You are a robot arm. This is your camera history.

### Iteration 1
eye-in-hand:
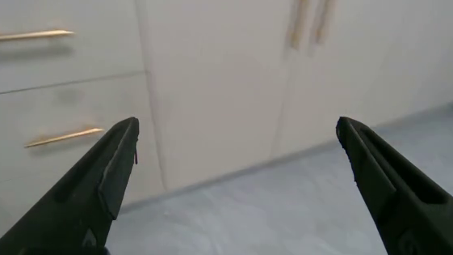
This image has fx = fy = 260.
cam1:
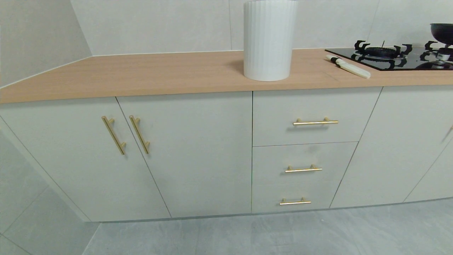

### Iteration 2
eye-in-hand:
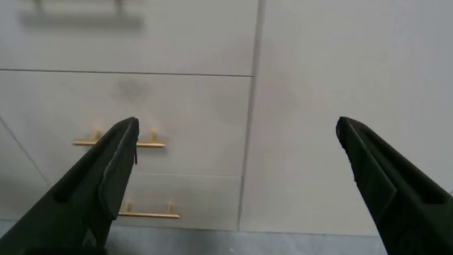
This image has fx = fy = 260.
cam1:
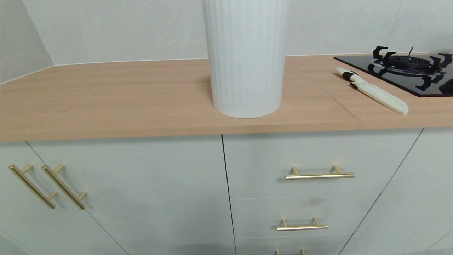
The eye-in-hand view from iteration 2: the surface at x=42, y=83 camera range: 14 inches.
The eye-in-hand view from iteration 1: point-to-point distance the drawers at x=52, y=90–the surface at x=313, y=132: 35 inches.
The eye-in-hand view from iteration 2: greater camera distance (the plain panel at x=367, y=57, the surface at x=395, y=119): The surface at x=395, y=119.
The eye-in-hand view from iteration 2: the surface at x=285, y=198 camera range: 22 inches.
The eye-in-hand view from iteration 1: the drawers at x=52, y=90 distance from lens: 20 inches.
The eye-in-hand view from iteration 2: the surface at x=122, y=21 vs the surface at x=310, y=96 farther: The surface at x=310, y=96.
